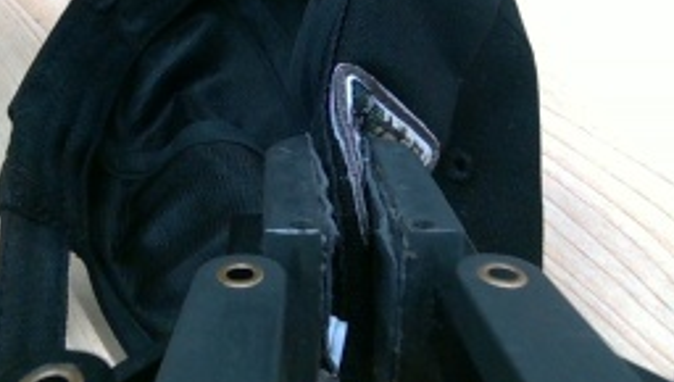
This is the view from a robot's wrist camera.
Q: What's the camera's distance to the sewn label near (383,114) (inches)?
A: 4.9 in
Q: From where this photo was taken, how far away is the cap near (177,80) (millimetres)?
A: 198 mm
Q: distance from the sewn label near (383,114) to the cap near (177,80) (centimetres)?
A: 10.3 cm
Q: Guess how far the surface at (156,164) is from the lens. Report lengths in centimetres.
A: 19.4 cm
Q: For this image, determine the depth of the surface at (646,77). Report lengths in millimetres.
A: 255 mm
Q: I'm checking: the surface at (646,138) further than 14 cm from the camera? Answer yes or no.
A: Yes
